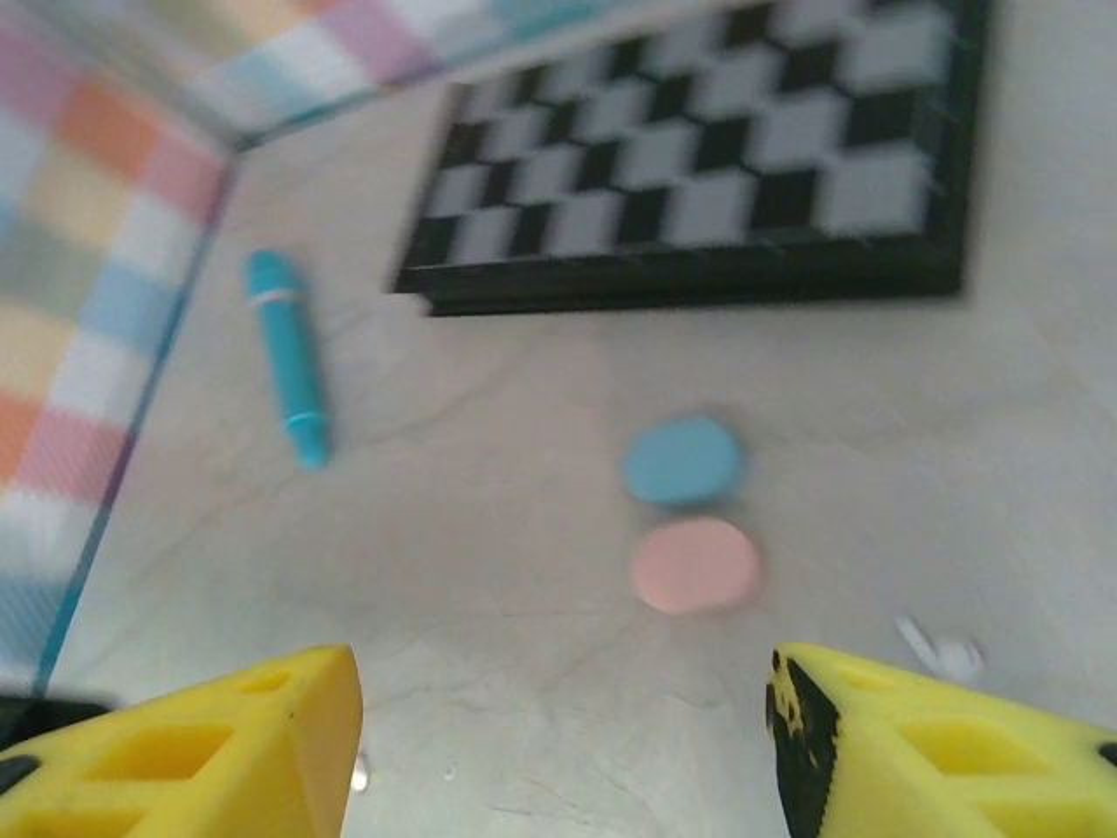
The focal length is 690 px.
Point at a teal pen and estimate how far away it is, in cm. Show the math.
Pixel: (287, 358)
Endpoints: (270, 362), (316, 353)
Apparent size = √((316 − 270)² + (362 − 353)²) = 47 px
Actual size ≈ 3.7 cm
Depth = focal length × actual size / apparent size = 690 × 3.7 / 47 = 54.3 cm
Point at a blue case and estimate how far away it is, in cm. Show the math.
Pixel: (683, 461)
Endpoints: (623, 461), (742, 461)
Apparent size = 742 − 623 = 119 px
Actual size ≈ 6.1 cm
Depth = focal length × actual size / apparent size = 690 × 6.1 / 119 = 35.4 cm
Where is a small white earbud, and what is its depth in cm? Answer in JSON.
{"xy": [938, 648], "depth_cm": 27.5}
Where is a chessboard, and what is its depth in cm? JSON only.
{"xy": [698, 175], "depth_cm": 37.0}
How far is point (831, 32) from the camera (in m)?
0.352
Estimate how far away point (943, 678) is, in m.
0.271
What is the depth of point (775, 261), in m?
0.329
